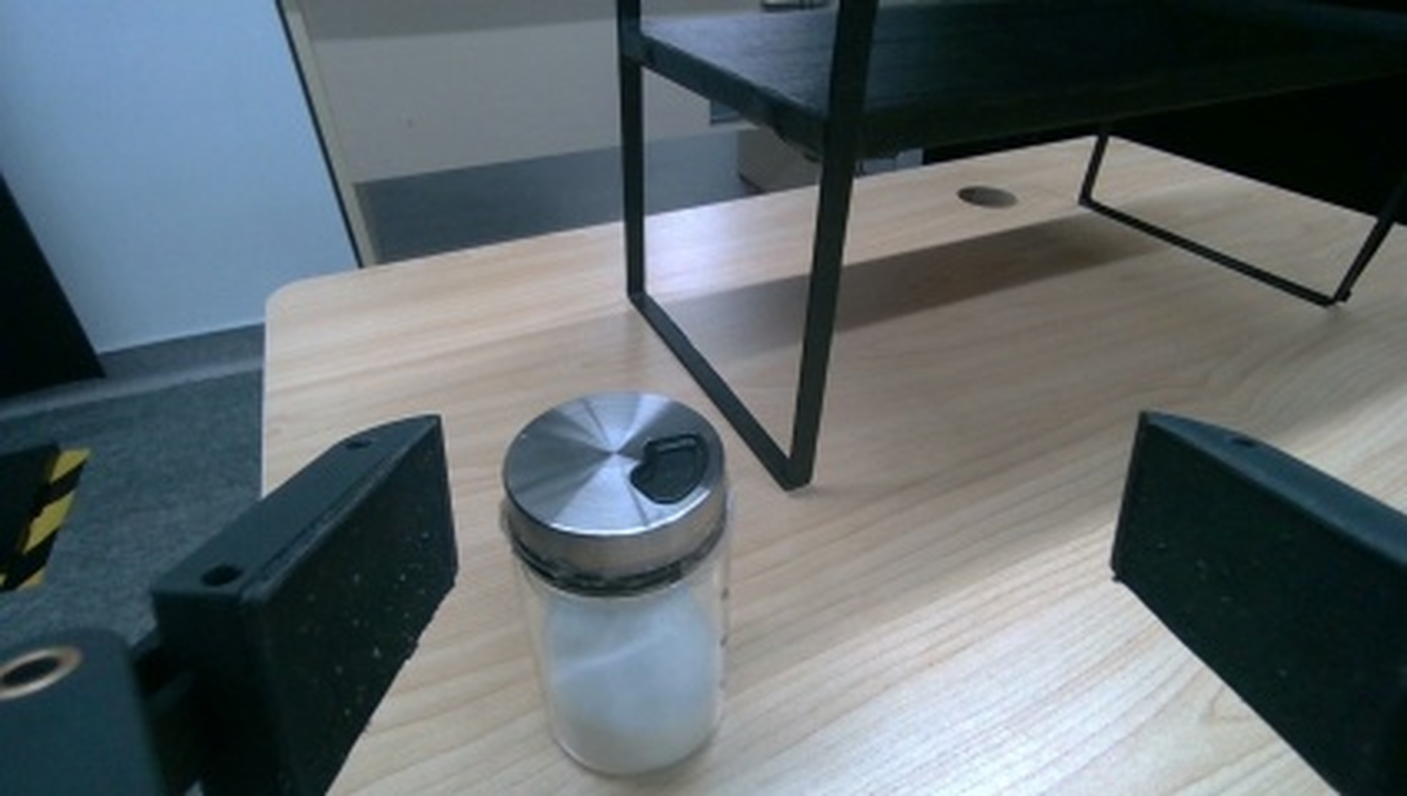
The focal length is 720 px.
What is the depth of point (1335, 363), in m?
0.483
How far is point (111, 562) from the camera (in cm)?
120.4
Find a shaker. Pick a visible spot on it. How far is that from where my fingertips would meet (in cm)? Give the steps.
Where the fingertips would meet: pixel (765, 446), depth ~ 11.4 cm
Shaker: pixel (615, 598), depth ~ 20.8 cm
Ahead = object depth - fingertip depth = 20.8 - 11.4 = 9.4 cm
Right of the fingertips ~ -3.5 cm
Down from the fingertips ~ 5.0 cm
Straight-line distance = sqrt(ahead**2 + right**2 + down**2) = sqrt(9.4**2 + (-3.5)**2 + 5.0**2) = 11.2 cm
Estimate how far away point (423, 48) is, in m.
1.457
